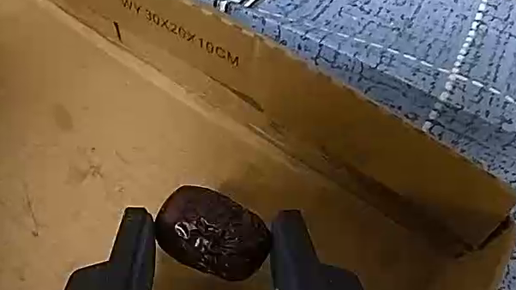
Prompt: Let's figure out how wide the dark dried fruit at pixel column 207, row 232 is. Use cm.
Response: approximately 1.8 cm

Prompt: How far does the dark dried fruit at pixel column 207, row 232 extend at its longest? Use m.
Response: approximately 0.026 m

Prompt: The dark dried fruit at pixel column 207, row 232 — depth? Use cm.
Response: approximately 11.6 cm

